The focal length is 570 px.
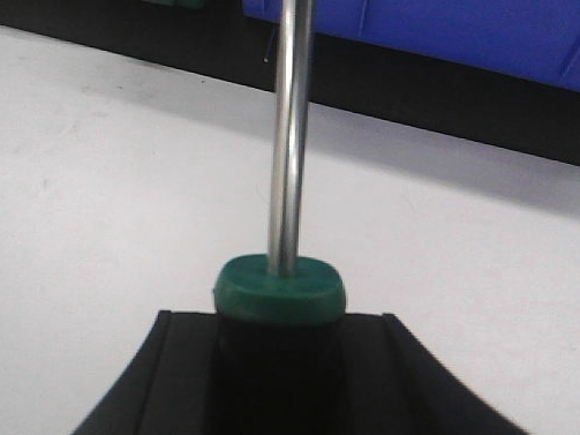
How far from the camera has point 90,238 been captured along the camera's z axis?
49.2cm

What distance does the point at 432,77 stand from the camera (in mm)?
569

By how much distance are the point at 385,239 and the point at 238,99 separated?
214 mm

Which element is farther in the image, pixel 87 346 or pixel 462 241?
pixel 462 241

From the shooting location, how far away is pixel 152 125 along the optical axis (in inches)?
22.16

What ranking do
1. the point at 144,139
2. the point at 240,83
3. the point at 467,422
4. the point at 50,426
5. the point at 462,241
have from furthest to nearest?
1. the point at 240,83
2. the point at 144,139
3. the point at 462,241
4. the point at 50,426
5. the point at 467,422

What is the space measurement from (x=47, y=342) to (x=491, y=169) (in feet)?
1.369

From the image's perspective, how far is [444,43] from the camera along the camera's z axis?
546mm

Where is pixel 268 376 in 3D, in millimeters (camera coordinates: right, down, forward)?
(-4, 27, 99)

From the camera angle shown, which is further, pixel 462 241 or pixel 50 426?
pixel 462 241

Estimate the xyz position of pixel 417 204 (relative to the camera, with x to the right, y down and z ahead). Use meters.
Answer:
(0.117, -0.012, 0.524)

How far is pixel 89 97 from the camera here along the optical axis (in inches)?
22.82

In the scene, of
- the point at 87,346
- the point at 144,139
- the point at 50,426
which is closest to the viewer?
the point at 50,426

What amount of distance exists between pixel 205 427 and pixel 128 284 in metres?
0.415

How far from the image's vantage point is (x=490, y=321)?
18.35 inches

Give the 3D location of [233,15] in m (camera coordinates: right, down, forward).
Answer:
(-0.060, -0.213, 0.600)

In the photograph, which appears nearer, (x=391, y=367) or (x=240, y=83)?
(x=391, y=367)

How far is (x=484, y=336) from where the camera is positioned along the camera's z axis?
1.507 feet

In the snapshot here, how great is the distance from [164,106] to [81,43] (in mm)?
134

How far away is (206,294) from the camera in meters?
0.469

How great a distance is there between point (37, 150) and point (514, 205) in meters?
0.447

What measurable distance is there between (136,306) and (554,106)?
0.427 m

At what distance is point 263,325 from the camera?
0.098m
